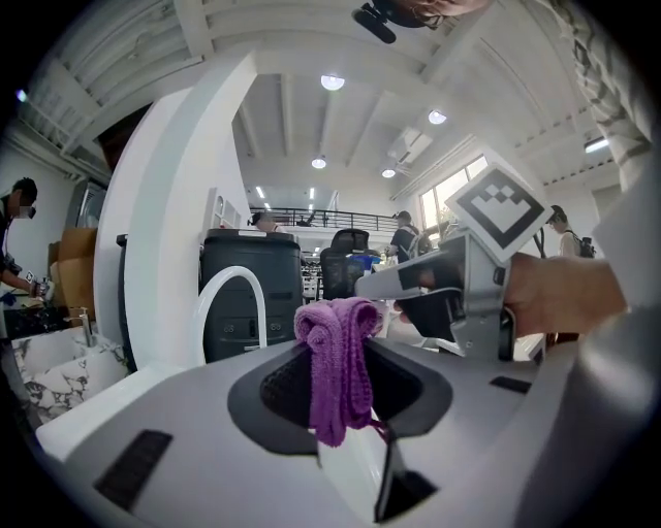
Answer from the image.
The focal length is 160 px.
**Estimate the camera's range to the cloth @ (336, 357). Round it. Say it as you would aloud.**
three inches

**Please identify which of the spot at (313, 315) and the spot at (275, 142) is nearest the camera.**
the spot at (313, 315)

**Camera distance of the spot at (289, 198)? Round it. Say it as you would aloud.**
two hundred thirty-four inches

